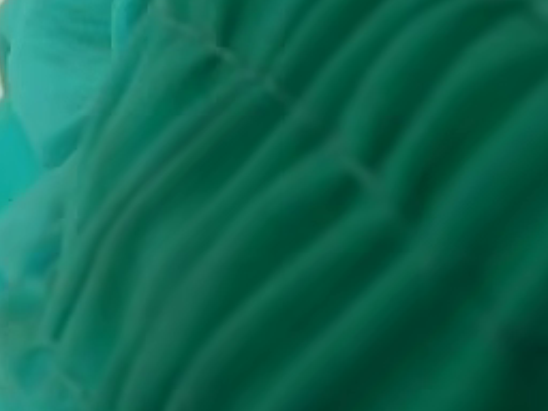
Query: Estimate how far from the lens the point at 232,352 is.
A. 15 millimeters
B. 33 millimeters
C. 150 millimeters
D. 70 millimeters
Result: D.
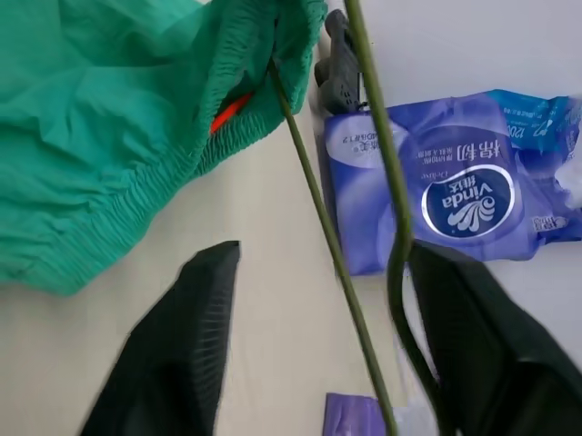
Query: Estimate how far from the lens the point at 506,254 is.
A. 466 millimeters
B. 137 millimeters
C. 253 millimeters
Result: A.
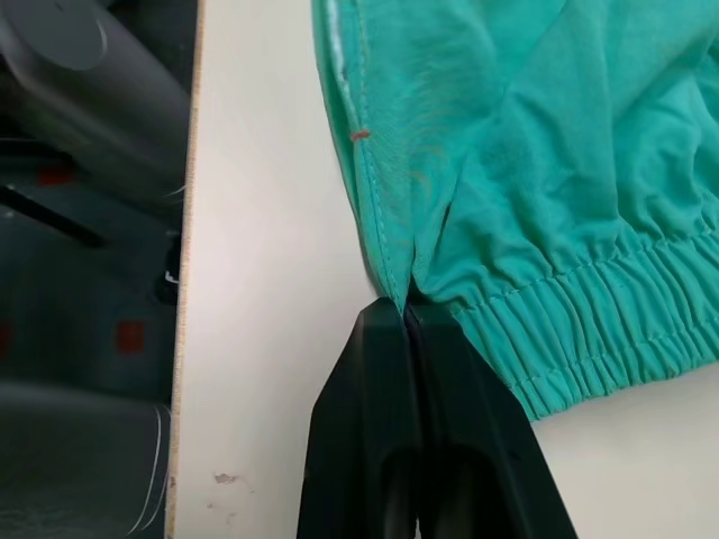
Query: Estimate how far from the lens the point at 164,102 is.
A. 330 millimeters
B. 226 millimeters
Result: A.
